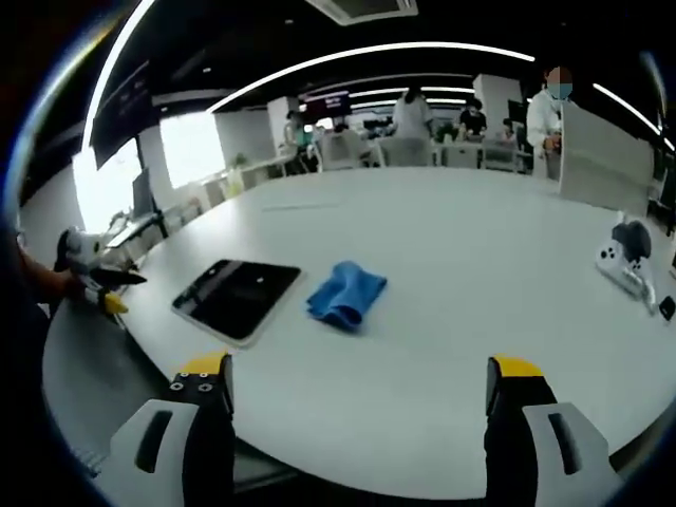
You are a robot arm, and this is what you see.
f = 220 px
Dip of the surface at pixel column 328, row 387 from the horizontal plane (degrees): 0
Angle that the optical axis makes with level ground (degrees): 30
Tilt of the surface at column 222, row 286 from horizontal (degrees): 1
